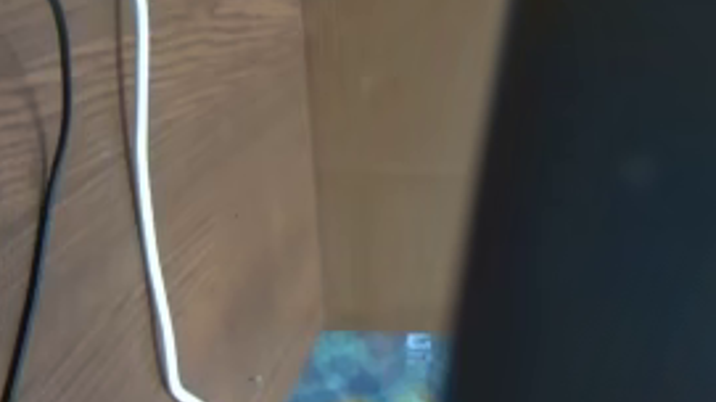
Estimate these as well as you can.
Depth of point (51, 273) from the viewer? A rough figure will do. Say it as you would aloud.
fifty-three centimetres

What's the distance from my viewpoint to point (43, 109)? A rough figure will do. Say it as you would aloud.
fifty-two centimetres

Along the viewing direction, how far away is point (315, 146)? A rough figure will do. Say it as you would aloud.
one hundred four centimetres

How far from point (315, 146) is point (431, 337)? A rough figure will do. Say it as you would aloud.
twenty-nine centimetres

Which of point (40, 226) and point (310, 122) is at the greater distance from the camera?
point (310, 122)

What's the distance from my viewpoint to point (431, 337)? A rough figure will do. Say it as you would aloud.
one hundred eleven centimetres

